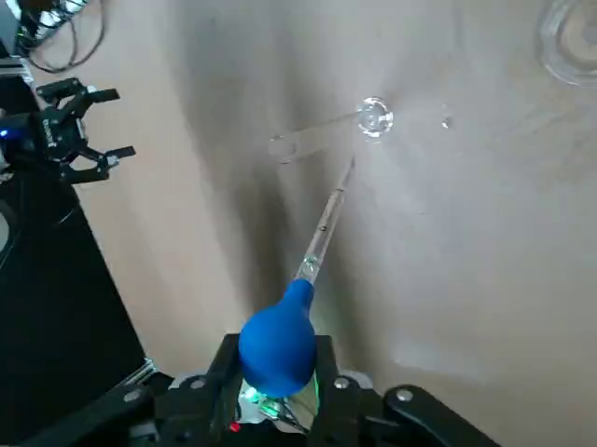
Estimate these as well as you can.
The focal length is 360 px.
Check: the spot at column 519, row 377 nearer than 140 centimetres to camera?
Yes.
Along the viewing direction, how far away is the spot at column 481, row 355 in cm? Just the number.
60.1
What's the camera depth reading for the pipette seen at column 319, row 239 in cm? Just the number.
24.1
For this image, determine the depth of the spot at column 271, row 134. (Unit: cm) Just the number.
67.8
